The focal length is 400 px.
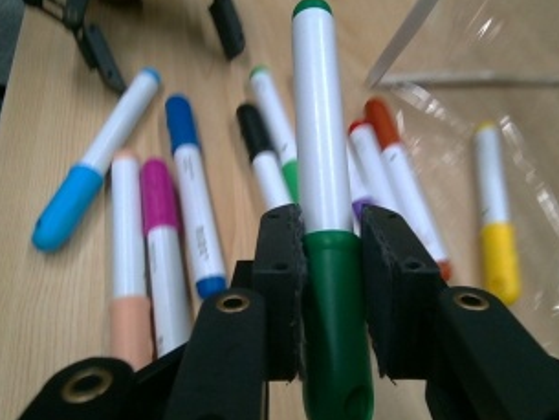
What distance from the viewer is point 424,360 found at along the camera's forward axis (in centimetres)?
7.5

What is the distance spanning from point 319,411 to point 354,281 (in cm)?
2.8

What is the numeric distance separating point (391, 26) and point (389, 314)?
0.34 metres

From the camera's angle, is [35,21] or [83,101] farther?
[35,21]

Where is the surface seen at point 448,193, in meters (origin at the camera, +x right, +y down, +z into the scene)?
(0.107, -0.011, 0.249)

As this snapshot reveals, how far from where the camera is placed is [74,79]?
10.57 inches

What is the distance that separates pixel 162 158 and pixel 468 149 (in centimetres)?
20.5

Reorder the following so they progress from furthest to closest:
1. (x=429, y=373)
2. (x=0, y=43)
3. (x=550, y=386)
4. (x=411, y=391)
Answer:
(x=0, y=43), (x=411, y=391), (x=429, y=373), (x=550, y=386)

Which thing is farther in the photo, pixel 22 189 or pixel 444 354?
pixel 22 189

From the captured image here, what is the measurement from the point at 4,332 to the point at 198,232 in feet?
0.31

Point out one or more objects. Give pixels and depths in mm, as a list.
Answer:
- dark-green-capped white marker (321, 162): 108 mm

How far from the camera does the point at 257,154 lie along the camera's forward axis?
23.2 cm

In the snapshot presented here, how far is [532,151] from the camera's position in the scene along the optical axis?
280 millimetres

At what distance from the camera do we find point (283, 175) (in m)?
0.23

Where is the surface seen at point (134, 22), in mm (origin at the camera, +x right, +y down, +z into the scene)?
(-111, -144, 310)

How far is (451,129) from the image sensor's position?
0.28 m

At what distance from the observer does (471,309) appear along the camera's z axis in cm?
6.5

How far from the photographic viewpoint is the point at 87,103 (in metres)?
0.26
